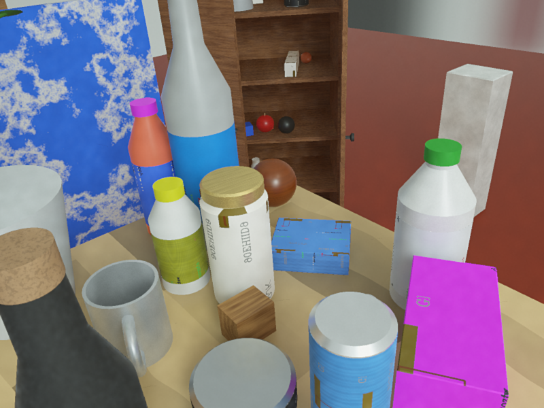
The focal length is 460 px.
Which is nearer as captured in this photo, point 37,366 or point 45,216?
point 37,366

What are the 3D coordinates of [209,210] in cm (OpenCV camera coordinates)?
(-5.7, 0.6, 41.9)

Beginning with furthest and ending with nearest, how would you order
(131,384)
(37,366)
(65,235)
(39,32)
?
(39,32) > (65,235) > (131,384) > (37,366)

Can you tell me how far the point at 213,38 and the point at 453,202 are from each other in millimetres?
1226

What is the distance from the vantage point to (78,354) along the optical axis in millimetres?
210

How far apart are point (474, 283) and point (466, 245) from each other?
59 mm

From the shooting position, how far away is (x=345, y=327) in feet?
0.887

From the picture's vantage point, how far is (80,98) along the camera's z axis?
86.9 cm

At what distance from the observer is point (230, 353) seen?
15.19 inches

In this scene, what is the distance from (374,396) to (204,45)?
36.9 centimetres

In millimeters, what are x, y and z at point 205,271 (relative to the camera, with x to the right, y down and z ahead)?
(-73, 74, 508)

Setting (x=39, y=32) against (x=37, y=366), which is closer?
(x=37, y=366)

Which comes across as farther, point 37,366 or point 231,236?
point 231,236

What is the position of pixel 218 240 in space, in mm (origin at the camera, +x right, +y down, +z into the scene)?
(-49, 34, 429)

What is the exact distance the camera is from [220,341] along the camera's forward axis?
1.457 feet

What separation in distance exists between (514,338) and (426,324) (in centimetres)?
14.2

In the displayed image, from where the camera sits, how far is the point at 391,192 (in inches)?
90.02

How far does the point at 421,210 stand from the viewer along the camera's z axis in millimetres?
402

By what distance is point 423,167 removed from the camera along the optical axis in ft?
1.340

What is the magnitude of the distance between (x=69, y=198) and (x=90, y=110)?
0.595ft

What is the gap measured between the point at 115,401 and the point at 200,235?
0.271 meters

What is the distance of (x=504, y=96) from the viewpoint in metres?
1.814

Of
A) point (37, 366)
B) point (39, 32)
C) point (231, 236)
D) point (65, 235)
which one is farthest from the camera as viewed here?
point (39, 32)
